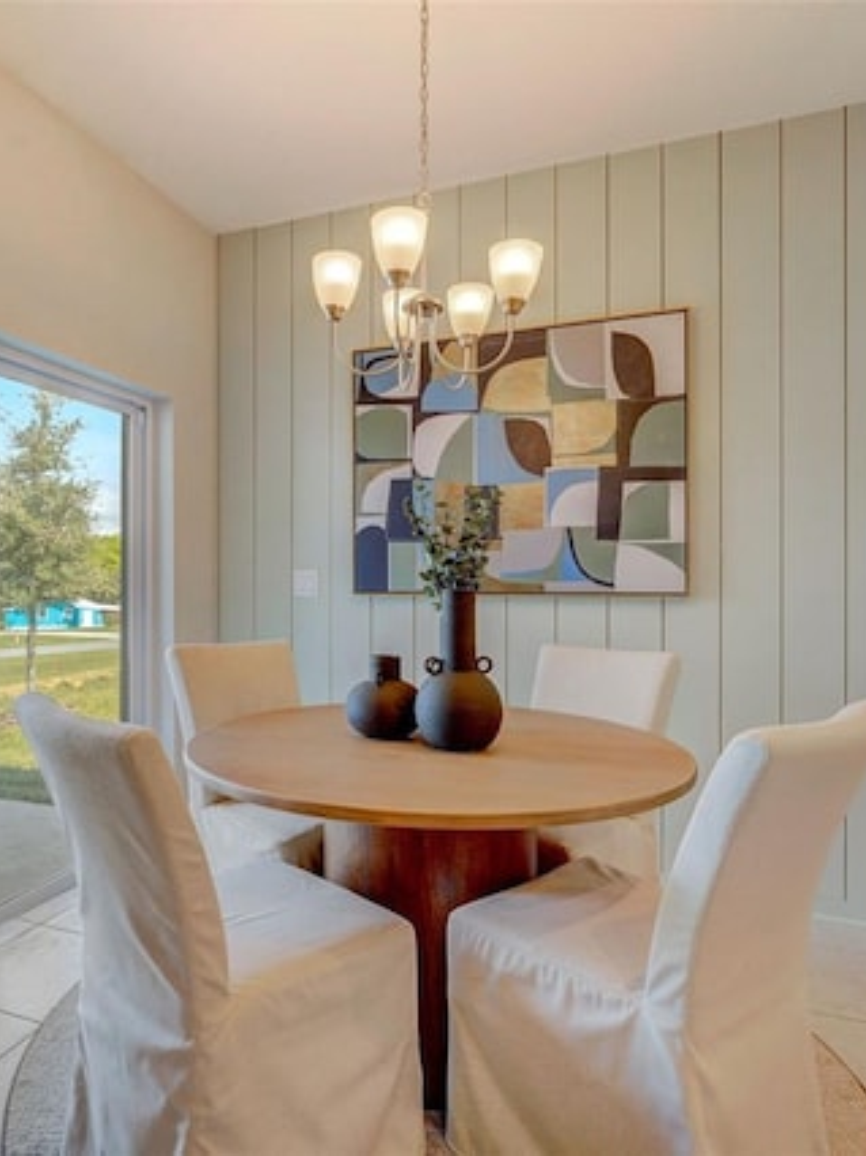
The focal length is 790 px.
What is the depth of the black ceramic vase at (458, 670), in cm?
177.2
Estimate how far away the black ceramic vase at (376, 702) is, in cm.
189.8
